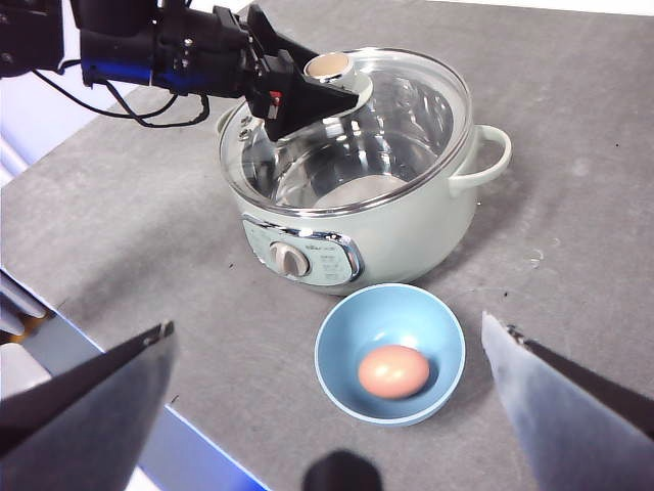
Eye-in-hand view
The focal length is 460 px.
Is the straight-line distance between the gripper's fingertips and the lid at most 80cm?
[A] No [B] Yes
B
In the camera image, which side of the gripper is the egg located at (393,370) on: left or right?
[A] left [B] right
B
In image coordinates, must the egg move up or down to reach the lid?
[A] up [B] down
A
Does a 10cm forward stroke of the gripper leave the fingertips short of the egg?
[A] No [B] Yes
B
